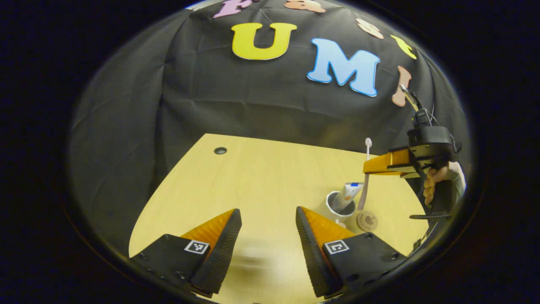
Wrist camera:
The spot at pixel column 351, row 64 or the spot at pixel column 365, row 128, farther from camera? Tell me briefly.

The spot at pixel column 365, row 128, I'd say.

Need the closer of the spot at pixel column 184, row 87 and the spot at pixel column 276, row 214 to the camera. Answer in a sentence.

Pretty sure it's the spot at pixel column 276, row 214.

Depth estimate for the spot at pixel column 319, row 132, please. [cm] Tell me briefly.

Estimated at 69.1 centimetres.

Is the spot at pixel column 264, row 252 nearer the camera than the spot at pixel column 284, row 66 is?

Yes

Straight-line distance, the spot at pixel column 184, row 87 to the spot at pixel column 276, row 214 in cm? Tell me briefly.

Best guess: 86.0 centimetres.

